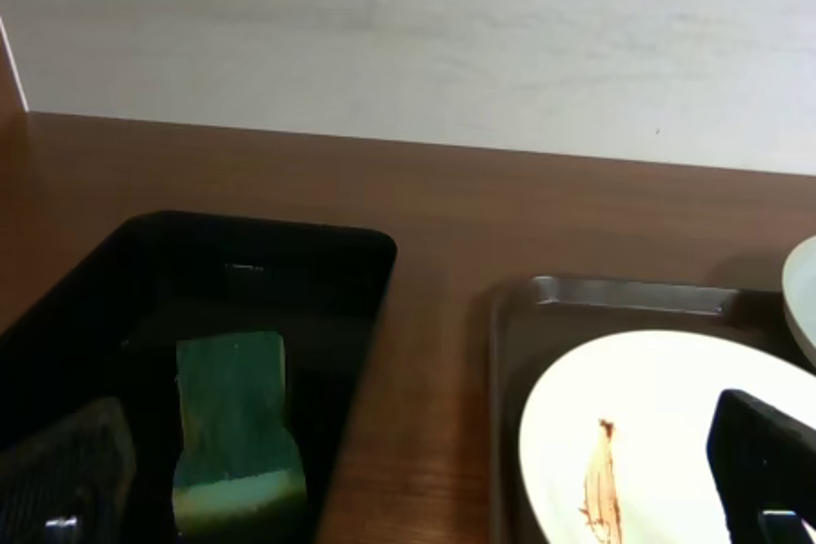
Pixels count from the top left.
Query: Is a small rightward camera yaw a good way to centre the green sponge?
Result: No
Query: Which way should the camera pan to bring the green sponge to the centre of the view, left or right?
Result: Left
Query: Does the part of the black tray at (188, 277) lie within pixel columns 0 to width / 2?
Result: Yes
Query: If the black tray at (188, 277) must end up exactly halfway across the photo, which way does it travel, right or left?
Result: Right
